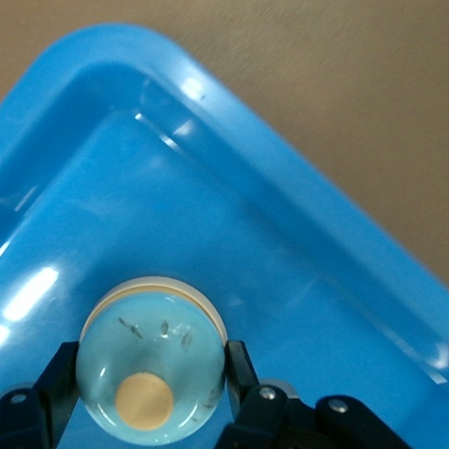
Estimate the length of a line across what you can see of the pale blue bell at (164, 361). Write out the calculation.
Actual size ≈ 5.4 cm
Opposite edges: (77, 356), (225, 365)
Size in pixels = √((225 - 77)² + (365 - 356)²) = 148 px
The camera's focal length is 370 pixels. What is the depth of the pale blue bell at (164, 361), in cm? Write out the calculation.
Distance from the camera = focal length · actual size / size in pixels = 370 · 5.4 / 148 = 13.5 cm
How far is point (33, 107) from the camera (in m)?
0.123
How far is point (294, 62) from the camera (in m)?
0.158
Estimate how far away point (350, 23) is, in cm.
15.6
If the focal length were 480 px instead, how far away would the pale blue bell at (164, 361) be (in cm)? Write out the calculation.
Distance from the camera = focal length · actual size / size in pixels = 480 · 5.4 / 148 = 17.5 cm
